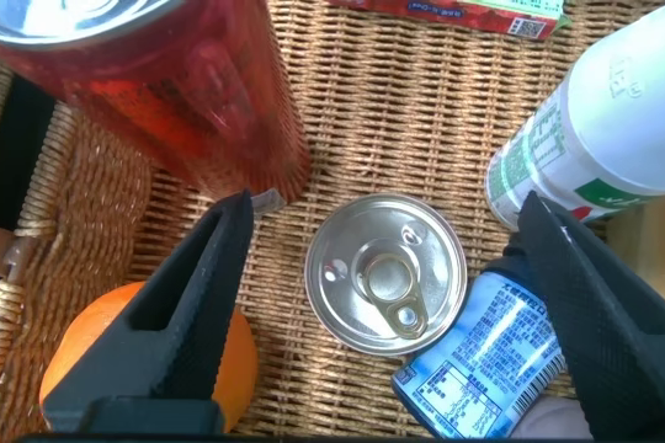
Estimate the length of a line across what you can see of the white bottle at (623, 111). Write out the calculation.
Physical span ≈ 4.8 cm
Edges: (601, 40), (650, 197)
Span in pixels = √((650 - 601)² + (197 - 40)²) = 164 px
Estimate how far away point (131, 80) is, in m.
0.077
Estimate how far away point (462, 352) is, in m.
0.152
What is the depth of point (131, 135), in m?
0.102
